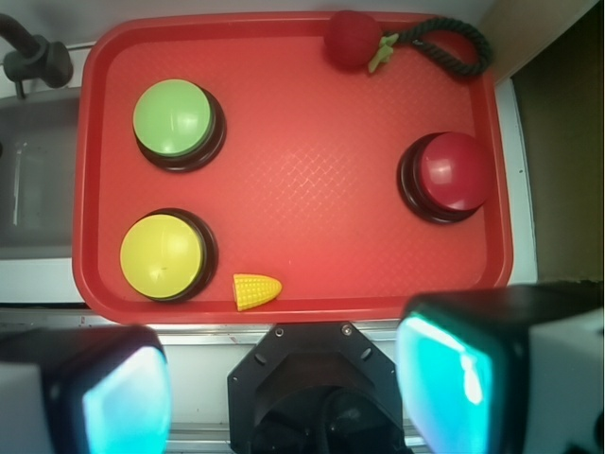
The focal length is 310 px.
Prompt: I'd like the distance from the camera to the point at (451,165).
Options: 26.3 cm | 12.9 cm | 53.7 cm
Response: 26.3 cm

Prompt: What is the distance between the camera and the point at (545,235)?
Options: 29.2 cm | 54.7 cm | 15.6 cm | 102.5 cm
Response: 29.2 cm

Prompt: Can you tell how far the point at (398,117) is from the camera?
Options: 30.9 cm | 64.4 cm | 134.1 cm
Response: 30.9 cm

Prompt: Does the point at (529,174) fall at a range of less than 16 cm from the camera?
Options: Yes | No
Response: No

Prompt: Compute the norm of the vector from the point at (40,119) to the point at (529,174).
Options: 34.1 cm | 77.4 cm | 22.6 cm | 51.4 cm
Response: 51.4 cm

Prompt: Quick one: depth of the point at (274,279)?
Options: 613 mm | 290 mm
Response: 290 mm

